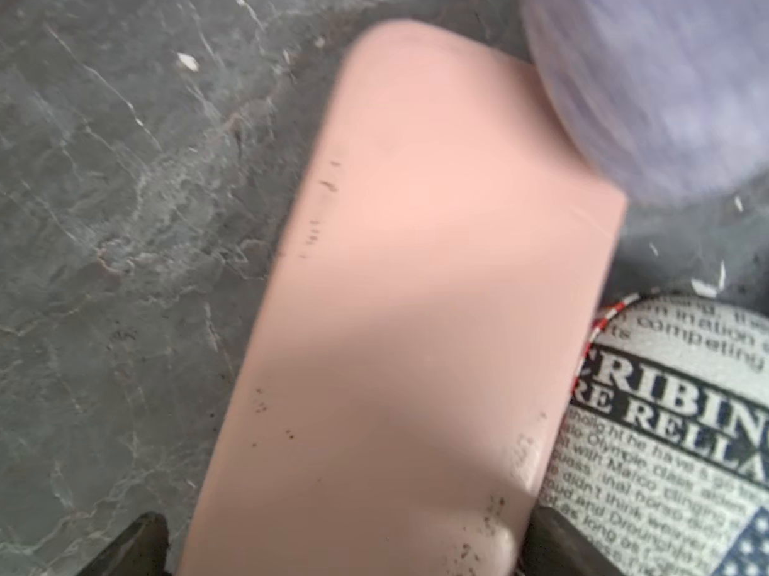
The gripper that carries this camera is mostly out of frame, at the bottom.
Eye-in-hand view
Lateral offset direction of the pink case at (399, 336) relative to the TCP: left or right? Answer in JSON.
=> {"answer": "right"}
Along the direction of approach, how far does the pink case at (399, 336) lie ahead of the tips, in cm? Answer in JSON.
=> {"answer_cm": 1.1}
